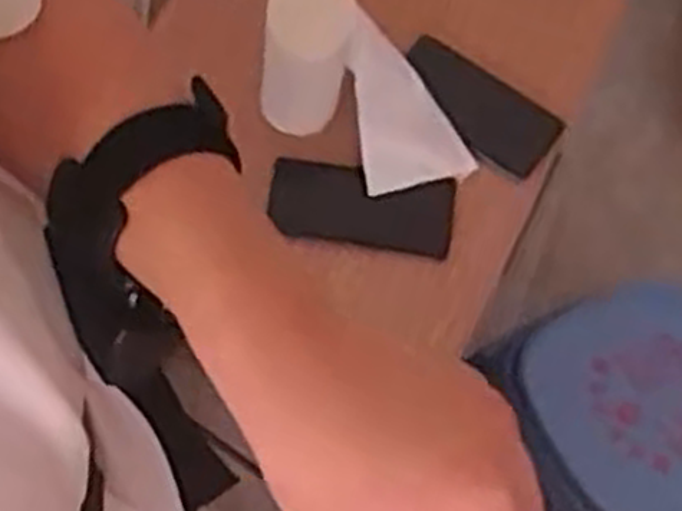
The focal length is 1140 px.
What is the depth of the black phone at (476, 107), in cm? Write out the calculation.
Edge pixels: (406, 53), (552, 147)
Physical span parallel to the image plane ≈ 16.7 cm
Apparent span = sqrt((552 - 406)^2 + (147 - 53)^2) = 174 px
Distance from the camera = focal length * physical span / apparent span = 1140 * 16.7 / 174 = 109.4 cm
